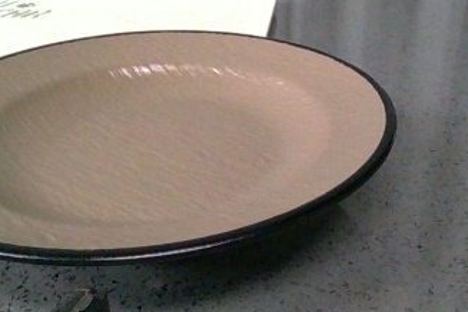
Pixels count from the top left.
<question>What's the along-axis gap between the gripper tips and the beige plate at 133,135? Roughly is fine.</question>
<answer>Still 8 inches.</answer>
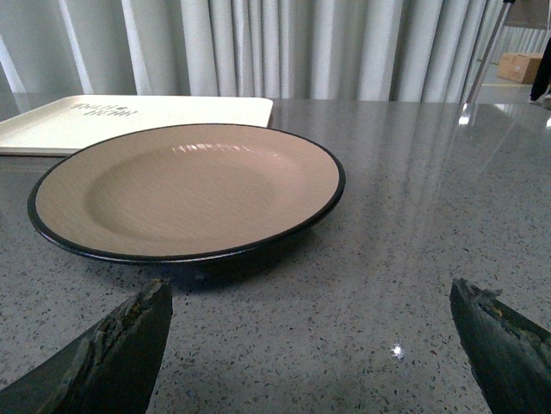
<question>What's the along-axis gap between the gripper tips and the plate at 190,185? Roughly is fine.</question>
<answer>Still 8 inches.</answer>
